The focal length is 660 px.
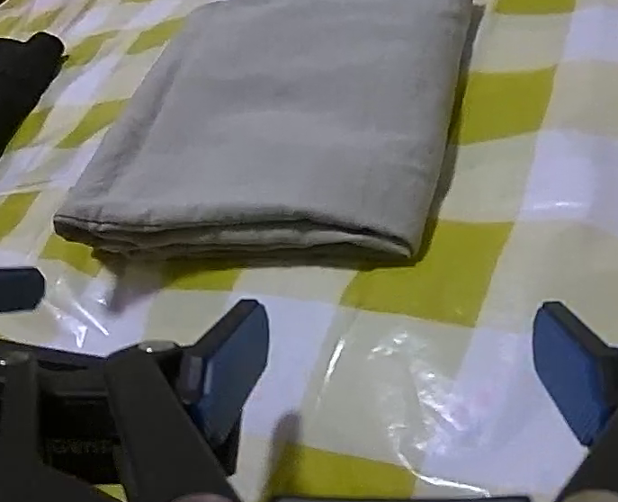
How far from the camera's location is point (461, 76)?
0.34 m

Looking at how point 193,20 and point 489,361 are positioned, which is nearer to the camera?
point 489,361

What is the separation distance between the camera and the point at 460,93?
0.33 metres

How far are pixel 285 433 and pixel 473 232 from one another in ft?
0.35

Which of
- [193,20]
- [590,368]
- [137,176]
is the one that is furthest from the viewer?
[193,20]

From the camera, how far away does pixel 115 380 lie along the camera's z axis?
89 millimetres

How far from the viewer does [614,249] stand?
235 millimetres

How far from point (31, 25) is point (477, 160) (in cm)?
70.9

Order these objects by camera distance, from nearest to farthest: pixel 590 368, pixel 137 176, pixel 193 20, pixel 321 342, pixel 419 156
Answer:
pixel 590 368
pixel 321 342
pixel 419 156
pixel 137 176
pixel 193 20

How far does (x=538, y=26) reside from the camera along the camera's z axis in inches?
13.66

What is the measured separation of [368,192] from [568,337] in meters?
0.16

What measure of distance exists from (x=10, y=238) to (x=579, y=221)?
349 millimetres

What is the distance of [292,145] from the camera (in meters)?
0.31

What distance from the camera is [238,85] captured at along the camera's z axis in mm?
357

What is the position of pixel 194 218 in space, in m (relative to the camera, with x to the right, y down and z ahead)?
(-0.050, -0.014, 0.290)

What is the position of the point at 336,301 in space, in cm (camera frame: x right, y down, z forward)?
(1.0, 2.0, 25.7)

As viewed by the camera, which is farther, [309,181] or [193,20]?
[193,20]

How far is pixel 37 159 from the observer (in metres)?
0.50

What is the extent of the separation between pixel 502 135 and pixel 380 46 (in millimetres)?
87

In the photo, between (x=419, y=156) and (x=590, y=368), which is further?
(x=419, y=156)

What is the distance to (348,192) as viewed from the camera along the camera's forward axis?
0.27 meters

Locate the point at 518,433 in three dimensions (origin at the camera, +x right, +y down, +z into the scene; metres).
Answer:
(0.064, 0.059, 0.199)

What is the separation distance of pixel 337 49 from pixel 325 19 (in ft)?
0.11
